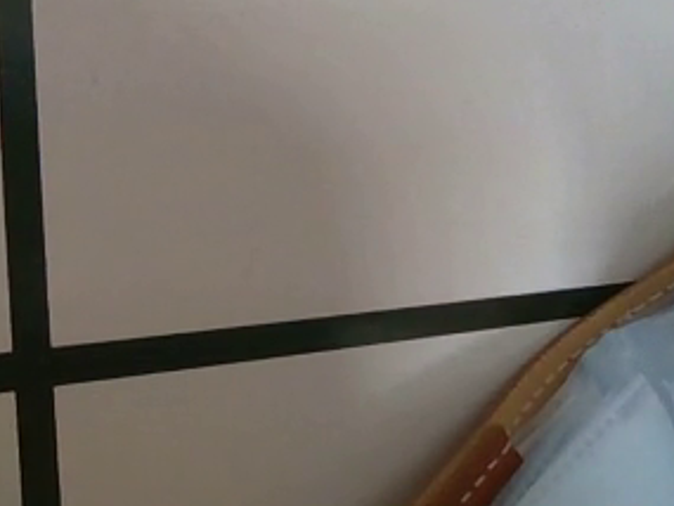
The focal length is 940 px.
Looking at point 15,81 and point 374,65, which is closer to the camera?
point 15,81

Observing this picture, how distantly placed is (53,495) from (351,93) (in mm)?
56

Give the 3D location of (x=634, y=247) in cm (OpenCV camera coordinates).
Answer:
(4.1, -0.1, 13.7)

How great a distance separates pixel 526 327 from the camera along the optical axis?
0.13 meters

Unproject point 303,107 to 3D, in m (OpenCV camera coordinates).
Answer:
(-0.004, -0.017, 0.108)

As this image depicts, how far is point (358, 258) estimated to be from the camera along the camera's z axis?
0.369ft

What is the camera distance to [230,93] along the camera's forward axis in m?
0.10

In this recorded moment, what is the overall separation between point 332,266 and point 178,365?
0.072 ft

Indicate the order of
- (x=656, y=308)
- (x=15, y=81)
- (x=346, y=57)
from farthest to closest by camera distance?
(x=656, y=308) > (x=346, y=57) > (x=15, y=81)

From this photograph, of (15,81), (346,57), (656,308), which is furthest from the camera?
(656,308)

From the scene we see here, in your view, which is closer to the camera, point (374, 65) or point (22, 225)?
point (22, 225)

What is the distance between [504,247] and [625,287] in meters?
0.02

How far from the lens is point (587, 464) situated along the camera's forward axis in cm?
11.9

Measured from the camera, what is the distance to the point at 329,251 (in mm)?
110

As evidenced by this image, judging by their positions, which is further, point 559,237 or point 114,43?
point 559,237

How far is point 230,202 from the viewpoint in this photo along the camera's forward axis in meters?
0.10

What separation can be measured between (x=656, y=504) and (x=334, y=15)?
74mm

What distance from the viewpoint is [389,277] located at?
0.12m

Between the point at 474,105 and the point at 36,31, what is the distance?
56 millimetres

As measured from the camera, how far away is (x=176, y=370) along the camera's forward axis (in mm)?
100

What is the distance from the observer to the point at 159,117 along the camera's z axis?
0.10 m

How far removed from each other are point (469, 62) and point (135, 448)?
2.49 inches

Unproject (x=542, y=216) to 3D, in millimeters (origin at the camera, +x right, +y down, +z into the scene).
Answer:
(27, -5, 128)
